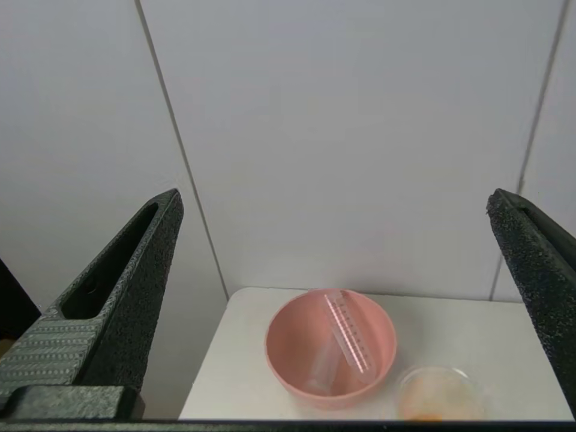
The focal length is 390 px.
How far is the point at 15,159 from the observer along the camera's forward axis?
0.549 metres

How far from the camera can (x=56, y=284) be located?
72.6 cm

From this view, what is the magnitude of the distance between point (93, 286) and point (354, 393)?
36.0cm

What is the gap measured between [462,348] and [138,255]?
0.500m

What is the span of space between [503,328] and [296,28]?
1.477 ft

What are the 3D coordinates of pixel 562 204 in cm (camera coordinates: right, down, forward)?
(32.0, -1.4, 43.4)

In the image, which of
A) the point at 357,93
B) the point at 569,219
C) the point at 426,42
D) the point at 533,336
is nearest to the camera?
the point at 426,42

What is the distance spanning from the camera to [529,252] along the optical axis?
0.312ft

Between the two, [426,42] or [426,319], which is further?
[426,319]

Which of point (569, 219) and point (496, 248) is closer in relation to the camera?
point (569, 219)

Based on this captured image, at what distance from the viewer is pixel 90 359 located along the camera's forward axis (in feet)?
0.226

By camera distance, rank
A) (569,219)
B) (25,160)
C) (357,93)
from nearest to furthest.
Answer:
(357,93), (569,219), (25,160)

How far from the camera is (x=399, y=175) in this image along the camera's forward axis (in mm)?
455

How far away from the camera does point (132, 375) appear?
0.087 metres

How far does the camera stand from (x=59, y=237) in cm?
63.8

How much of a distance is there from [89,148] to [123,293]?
0.497 metres

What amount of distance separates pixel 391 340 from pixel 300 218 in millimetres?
192

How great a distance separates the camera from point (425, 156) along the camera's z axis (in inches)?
17.10

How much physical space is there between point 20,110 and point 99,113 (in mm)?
108

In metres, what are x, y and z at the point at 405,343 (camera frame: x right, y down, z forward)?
(0.156, 0.169, 0.506)

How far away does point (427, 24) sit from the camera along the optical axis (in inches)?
13.98

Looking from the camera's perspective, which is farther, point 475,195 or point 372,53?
point 475,195

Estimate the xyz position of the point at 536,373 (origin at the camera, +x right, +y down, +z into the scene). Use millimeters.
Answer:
(296, 187, 445)
